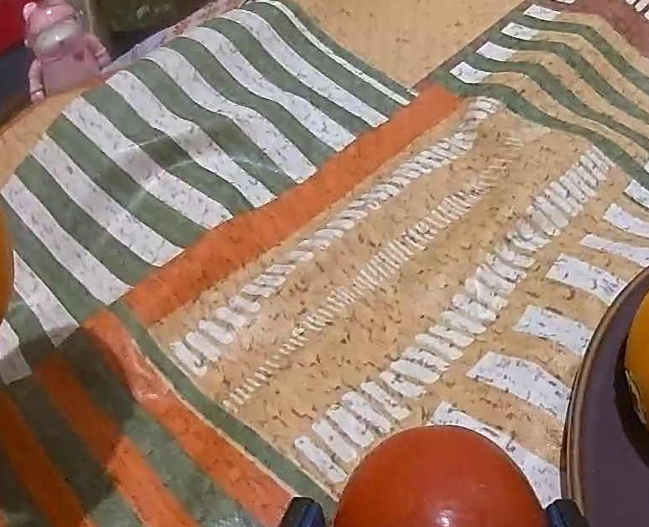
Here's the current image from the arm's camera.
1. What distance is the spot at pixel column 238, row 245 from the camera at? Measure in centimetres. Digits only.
20.2
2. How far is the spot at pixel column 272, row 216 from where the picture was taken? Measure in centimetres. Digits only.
21.3
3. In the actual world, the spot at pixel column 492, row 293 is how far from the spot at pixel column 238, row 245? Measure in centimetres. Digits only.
9.7
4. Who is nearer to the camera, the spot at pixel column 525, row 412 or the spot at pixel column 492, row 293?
spot at pixel column 525, row 412
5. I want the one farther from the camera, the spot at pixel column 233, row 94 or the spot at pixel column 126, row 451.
spot at pixel column 233, row 94
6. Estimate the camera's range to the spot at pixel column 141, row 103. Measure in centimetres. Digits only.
23.5
